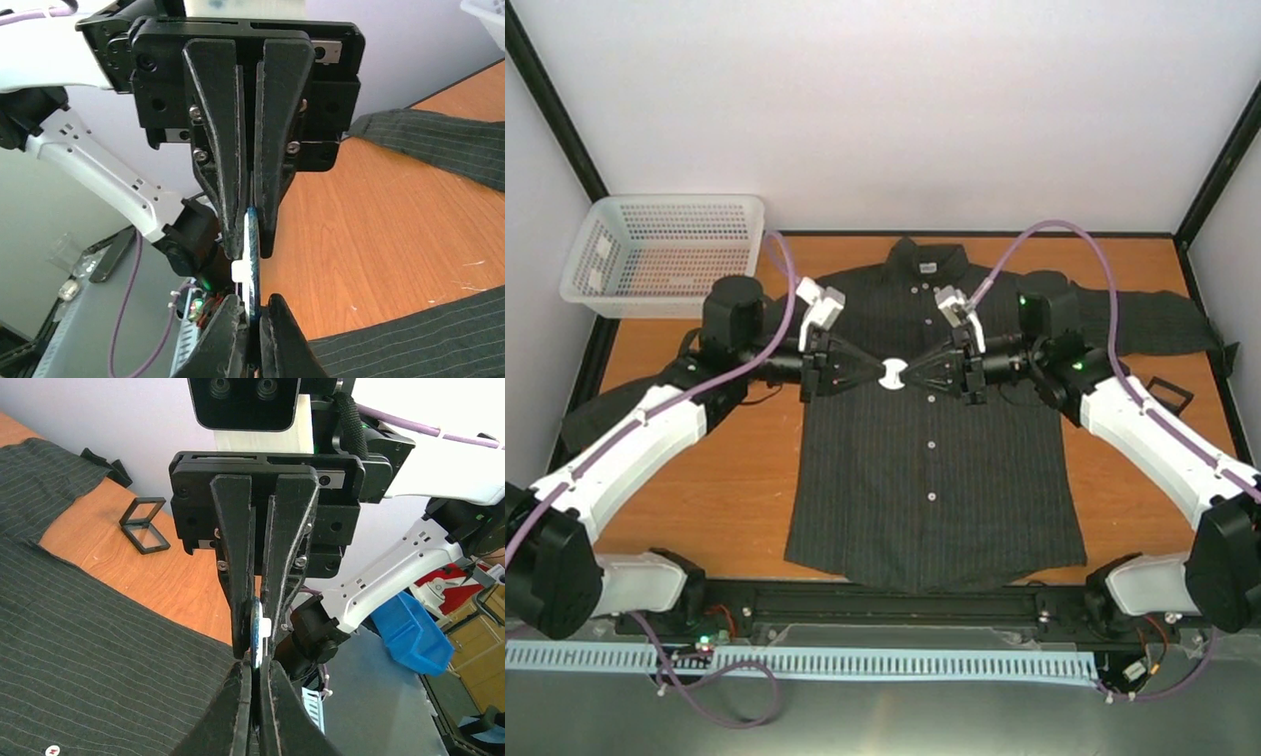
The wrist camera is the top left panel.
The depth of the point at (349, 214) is 51.5 cm.
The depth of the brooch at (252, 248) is 9.2 cm.
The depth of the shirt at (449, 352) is 31.5 cm.
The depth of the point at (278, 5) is 14.0 cm.
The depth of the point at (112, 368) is 54.8 cm.
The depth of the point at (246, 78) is 14.0 cm.
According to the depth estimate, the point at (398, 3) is 59.4 cm from the camera.
